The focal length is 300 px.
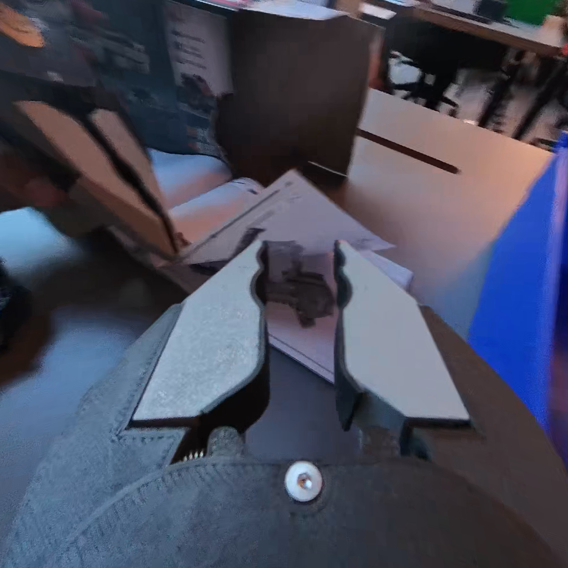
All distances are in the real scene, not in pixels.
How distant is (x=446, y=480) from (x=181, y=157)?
331mm

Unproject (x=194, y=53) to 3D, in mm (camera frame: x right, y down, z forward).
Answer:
(-69, -182, 236)

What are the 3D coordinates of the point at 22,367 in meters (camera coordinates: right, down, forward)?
(-0.155, 0.048, 0.195)

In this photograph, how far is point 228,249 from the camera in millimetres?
201

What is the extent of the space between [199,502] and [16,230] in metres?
0.296

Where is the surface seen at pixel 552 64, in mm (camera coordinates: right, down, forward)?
(2457, -2012, 2535)

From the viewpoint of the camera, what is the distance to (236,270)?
112 millimetres

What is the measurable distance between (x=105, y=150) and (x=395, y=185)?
28.5 centimetres

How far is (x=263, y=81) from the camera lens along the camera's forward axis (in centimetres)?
24.6

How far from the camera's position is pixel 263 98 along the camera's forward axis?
0.258 metres

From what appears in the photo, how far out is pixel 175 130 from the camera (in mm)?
300

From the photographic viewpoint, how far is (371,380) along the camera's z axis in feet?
0.232

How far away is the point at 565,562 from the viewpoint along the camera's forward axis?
44 millimetres

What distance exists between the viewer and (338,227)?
192mm

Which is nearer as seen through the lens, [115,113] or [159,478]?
[159,478]

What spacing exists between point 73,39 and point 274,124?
19.2cm

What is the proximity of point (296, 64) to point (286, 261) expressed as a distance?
0.166 m

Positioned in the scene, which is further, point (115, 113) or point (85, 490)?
point (115, 113)

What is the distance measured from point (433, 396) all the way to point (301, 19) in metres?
0.241

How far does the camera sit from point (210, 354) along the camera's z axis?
7.9cm
